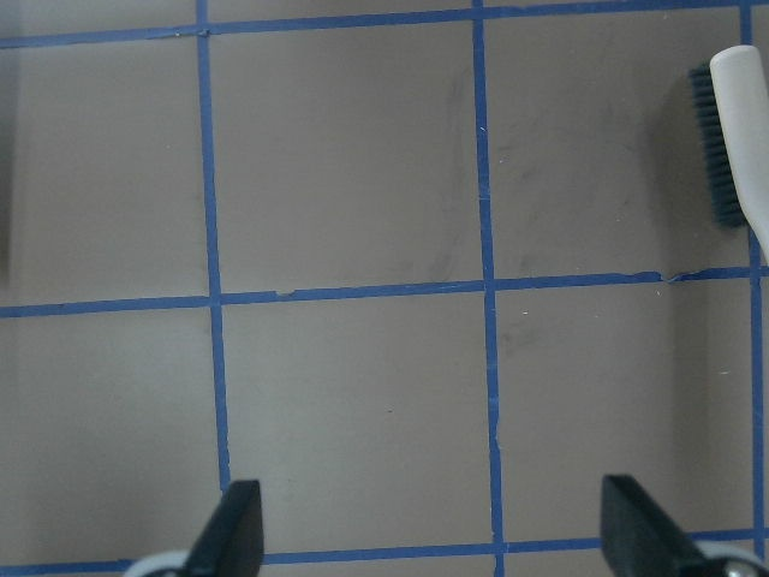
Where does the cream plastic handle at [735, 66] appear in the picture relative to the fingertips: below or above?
above
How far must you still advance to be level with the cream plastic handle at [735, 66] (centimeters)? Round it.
29 cm
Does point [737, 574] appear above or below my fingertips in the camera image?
below
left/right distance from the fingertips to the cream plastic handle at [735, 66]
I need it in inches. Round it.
right 10 in
